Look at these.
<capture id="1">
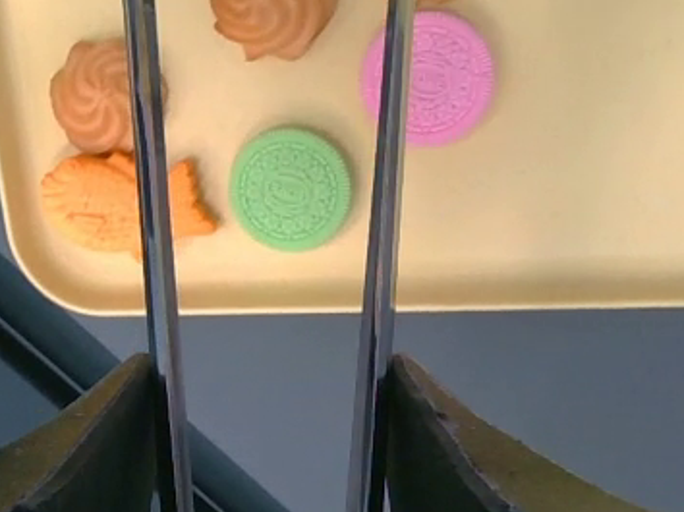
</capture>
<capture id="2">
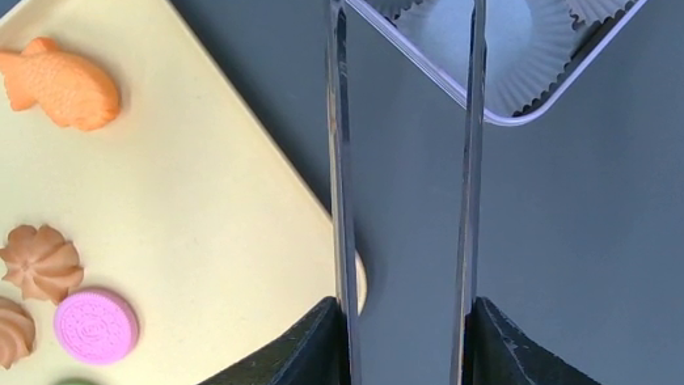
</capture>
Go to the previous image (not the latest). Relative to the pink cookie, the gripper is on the left.
